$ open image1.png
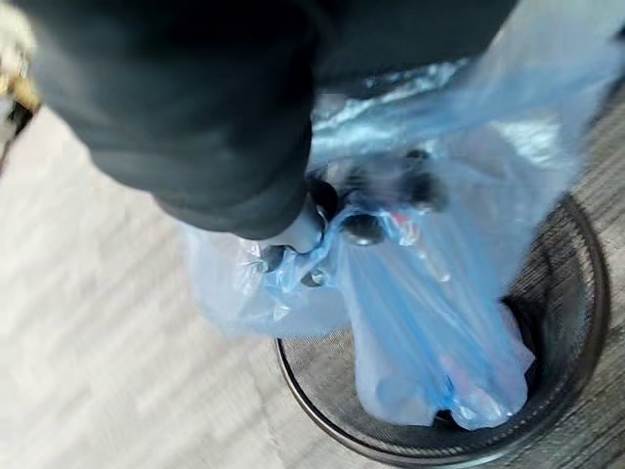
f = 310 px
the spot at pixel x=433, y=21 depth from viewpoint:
0.055 m
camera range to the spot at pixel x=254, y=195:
0.067 m
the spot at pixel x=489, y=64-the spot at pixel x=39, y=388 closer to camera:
The spot at pixel x=489, y=64
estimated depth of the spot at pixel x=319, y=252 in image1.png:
0.120 m
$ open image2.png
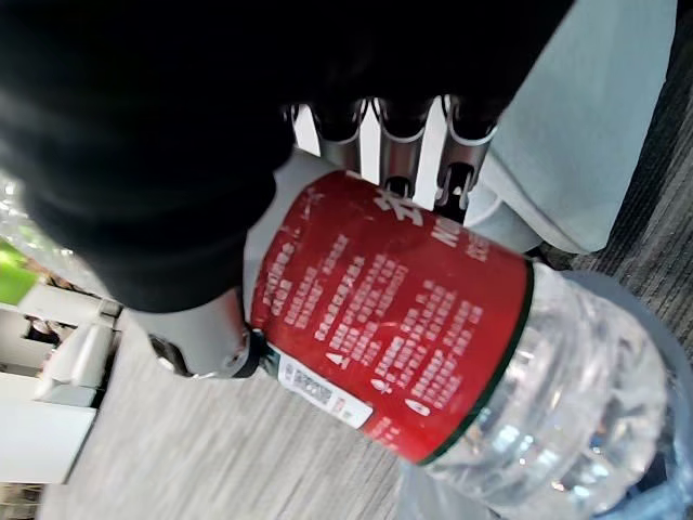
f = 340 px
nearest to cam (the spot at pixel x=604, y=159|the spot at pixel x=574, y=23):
The spot at pixel x=574, y=23
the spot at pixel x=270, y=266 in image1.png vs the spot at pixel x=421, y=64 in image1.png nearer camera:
The spot at pixel x=421, y=64 in image1.png
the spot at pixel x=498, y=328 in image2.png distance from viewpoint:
0.081 m
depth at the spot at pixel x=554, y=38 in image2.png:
0.275 m
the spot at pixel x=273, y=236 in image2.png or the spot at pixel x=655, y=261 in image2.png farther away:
The spot at pixel x=655, y=261 in image2.png
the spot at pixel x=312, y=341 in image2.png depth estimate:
0.090 m
